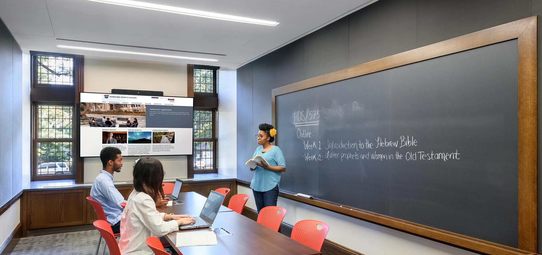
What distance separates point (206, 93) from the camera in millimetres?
7554

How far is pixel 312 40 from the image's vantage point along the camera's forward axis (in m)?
4.64

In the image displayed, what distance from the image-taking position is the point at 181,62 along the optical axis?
6430mm

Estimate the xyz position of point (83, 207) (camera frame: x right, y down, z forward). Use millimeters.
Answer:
(-3144, 1347, 5818)

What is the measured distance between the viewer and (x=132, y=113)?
6.49 meters

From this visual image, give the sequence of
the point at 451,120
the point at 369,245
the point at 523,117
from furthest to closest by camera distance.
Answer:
the point at 369,245, the point at 451,120, the point at 523,117

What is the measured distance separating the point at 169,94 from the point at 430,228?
550 cm

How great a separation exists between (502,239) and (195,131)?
19.8ft

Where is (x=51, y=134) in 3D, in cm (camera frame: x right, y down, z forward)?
(-402, 13, 635)

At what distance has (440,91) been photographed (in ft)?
9.39

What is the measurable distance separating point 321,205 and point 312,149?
0.73m

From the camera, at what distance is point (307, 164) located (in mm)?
4648

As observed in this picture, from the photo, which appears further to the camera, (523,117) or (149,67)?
(149,67)

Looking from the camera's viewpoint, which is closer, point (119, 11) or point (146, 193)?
point (146, 193)

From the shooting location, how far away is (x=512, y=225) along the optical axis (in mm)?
2338

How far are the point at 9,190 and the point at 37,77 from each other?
2.49m

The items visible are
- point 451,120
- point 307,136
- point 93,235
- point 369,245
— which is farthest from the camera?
point 93,235

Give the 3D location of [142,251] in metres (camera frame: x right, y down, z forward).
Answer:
(-0.90, 0.86, 2.42)

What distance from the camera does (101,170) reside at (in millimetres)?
3860

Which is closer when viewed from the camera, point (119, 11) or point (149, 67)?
point (119, 11)

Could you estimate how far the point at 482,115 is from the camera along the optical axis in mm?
2535

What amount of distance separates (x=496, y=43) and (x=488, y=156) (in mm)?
797

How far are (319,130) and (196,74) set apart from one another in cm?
395
